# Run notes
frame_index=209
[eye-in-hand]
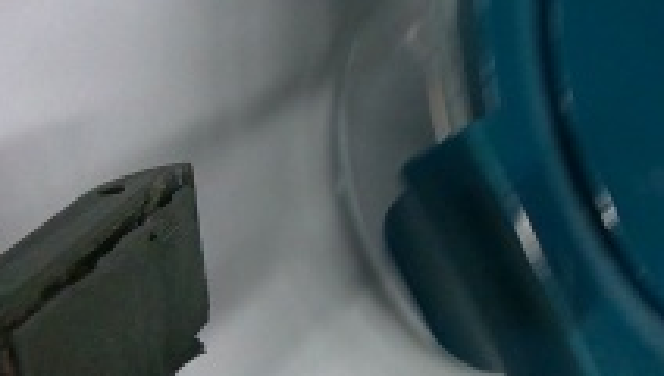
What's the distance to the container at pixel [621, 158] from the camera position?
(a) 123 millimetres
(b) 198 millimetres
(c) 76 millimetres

a

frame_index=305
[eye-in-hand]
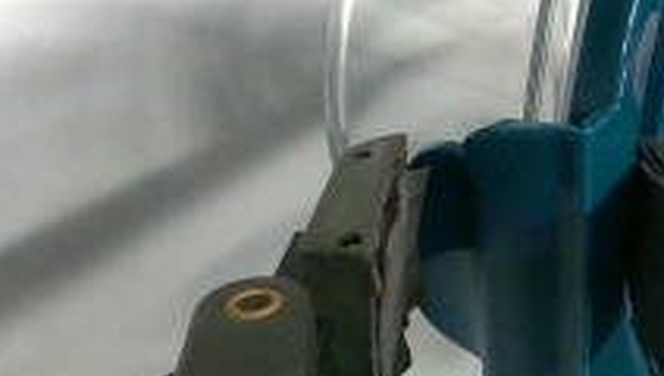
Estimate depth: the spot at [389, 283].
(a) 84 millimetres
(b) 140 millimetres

a

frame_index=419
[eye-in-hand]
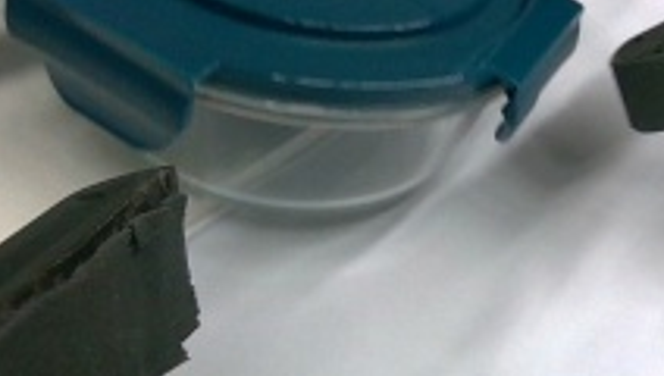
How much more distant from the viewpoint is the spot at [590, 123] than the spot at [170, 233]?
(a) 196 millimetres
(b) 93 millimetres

a

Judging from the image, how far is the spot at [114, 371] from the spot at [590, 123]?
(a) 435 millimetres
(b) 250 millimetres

b

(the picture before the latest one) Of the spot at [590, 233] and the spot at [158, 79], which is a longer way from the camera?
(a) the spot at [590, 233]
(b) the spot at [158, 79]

b

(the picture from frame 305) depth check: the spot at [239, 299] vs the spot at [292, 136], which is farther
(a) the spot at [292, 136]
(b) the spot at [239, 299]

a

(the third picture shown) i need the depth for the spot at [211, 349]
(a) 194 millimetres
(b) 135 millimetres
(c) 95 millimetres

a

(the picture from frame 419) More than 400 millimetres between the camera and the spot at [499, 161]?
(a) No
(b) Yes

a

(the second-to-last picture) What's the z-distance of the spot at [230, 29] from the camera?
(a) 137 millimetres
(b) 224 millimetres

b

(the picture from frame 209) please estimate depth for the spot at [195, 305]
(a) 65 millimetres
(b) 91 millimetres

b

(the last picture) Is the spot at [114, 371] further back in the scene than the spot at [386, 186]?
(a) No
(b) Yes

a

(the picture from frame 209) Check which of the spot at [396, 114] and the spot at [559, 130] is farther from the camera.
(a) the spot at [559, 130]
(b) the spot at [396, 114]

b

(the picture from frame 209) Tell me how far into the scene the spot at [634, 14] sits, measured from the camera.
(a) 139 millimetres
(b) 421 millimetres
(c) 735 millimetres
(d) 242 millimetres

a

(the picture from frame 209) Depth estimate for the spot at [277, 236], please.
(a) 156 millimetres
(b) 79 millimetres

a

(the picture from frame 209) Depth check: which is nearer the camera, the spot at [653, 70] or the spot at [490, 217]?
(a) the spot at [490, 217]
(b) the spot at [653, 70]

a

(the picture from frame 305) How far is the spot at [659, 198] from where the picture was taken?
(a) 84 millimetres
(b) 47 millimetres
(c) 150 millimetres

a

